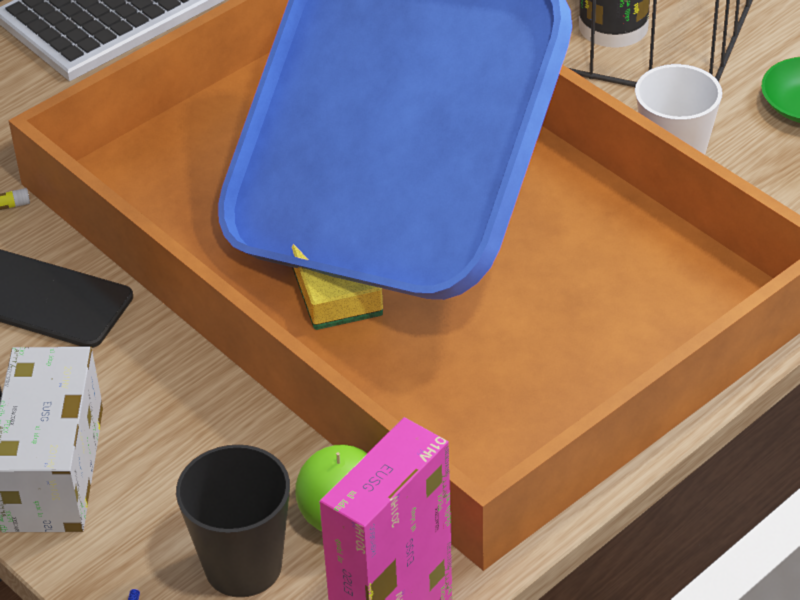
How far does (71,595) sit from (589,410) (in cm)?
43.0

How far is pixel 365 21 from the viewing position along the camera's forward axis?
1.832 meters

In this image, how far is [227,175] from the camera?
6.062 ft

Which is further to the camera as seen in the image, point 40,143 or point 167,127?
point 167,127

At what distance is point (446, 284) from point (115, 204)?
30.0 cm

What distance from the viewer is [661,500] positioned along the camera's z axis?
104.31 inches

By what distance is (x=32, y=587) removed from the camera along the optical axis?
5.245 ft

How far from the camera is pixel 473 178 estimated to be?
1.718 m

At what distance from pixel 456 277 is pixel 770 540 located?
0.757 m

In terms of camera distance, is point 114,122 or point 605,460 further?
point 114,122

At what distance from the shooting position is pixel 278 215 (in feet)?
5.978

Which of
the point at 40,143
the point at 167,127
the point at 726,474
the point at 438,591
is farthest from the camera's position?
the point at 726,474

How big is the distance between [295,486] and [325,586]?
101 millimetres

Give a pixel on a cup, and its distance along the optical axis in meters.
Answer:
(680, 102), 1.907 meters

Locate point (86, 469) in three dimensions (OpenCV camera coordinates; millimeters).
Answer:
(-241, 130, 1649)

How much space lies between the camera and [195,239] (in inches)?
73.19

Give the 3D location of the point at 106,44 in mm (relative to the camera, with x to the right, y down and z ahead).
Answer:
(-279, -243, 2040)

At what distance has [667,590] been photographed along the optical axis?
8.370ft
